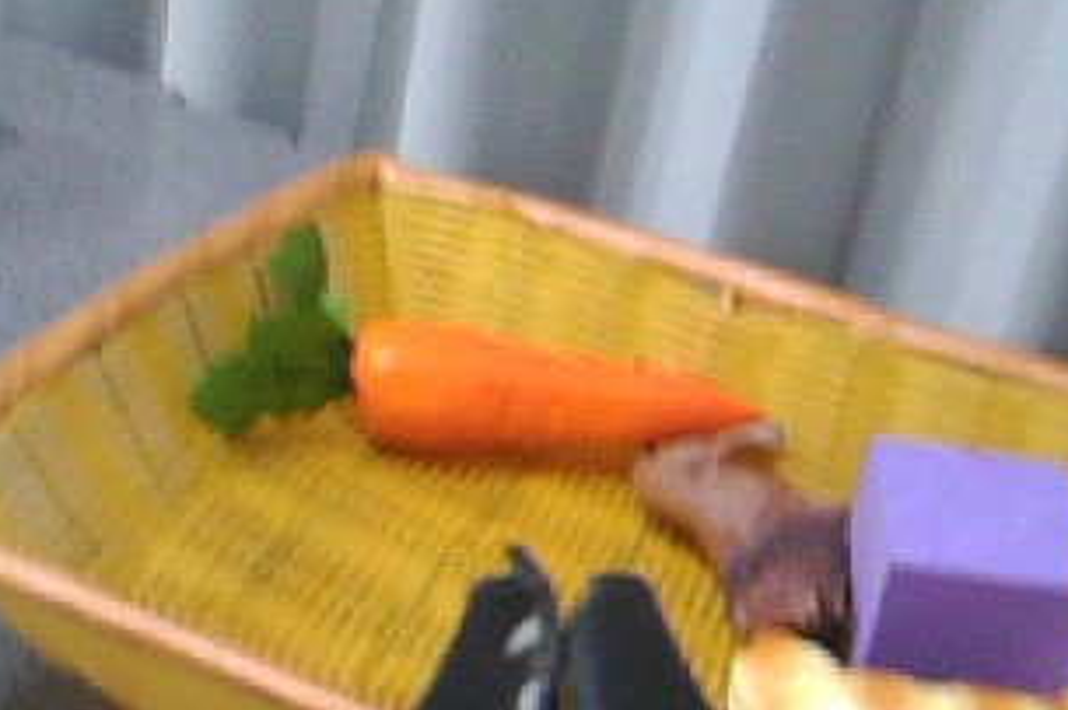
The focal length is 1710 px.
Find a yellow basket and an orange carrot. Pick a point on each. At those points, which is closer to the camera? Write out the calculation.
Yellow basket: at (257, 596), depth ≈ 48.9 cm
Orange carrot: at (435, 386), depth ≈ 55.5 cm
Compare the depths: 48.9 < 55.5
Answer: yellow basket
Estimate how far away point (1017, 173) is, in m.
0.734
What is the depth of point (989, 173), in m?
0.744
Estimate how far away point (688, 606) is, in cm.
52.4
